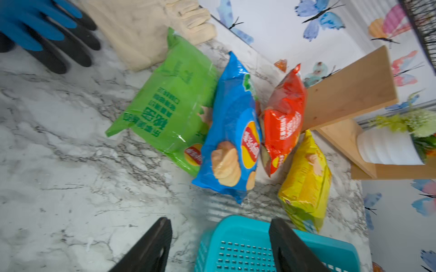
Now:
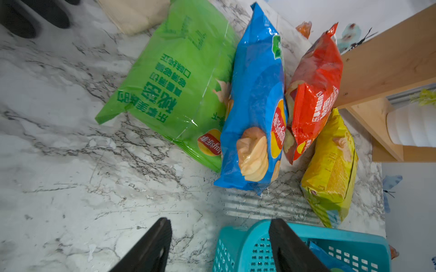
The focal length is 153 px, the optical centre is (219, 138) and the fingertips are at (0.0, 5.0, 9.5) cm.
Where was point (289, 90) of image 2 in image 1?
[261, 114]
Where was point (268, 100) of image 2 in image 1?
[238, 121]
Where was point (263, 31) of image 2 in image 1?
[237, 70]
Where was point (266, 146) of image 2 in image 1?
[237, 156]
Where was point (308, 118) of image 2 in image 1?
[276, 137]
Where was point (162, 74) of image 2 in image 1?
[158, 101]
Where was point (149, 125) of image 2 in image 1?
[145, 139]
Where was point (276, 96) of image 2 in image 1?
[246, 118]
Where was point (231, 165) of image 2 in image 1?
[206, 169]
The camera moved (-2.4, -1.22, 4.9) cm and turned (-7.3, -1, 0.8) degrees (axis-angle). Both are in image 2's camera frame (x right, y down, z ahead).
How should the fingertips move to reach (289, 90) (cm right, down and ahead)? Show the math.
In image 1: (261, 114)
Lens distortion: small
Without the rotation = (261, 114) rotated by (7.3, 1, -0.8) degrees = (265, 93)
Parallax in x = 265 − 289 = -24 px
Pixels from centre = 265 − 219 = 46 px
Depth = (focal length × move right − pixels from centre × move ahead) / parallax = (153 × (-2.4) − 46 × 4.9) / (-24) = (-367.2 − 225.4) / (-24) = -592.6 / (-24) = 24.7 cm
Right of the camera ≈ 11.2 cm
Down from the camera ≈ -7.3 cm
From the fingertips = (right, down, depth) − fingertips = (11.2, -7.3, 24.7) − (0.0, 5.0, 9.5) = (11.2, -12.3, 15.2) cm
If I closed now, would that point be between the fingertips? no
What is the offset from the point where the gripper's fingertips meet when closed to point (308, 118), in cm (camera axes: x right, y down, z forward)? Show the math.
In image 1: (276, 137)
Lens distortion: small
Without the rotation = (276, 137) rotated by (7.3, 1, -0.8) degrees = (279, 116)
Parallax in x = 279 − 308 = -29 px
Pixels from centre = 279 − 219 = 60 px
Depth = (focal length × move right − pixels from centre × move ahead) / parallax = (153 × (-2.4) − 60 × 4.9) / (-29) = (-367.2 − 294) / (-29) = -661.2 / (-29) = 22.8 cm
Right of the camera ≈ 13.1 cm
Down from the camera ≈ -2.8 cm
From the fingertips = (right, down, depth) − fingertips = (13.1, -2.8, 22.8) − (0.0, 5.0, 9.5) = (13.1, -7.8, 13.3) cm
If I closed now, would that point be between the fingertips? no
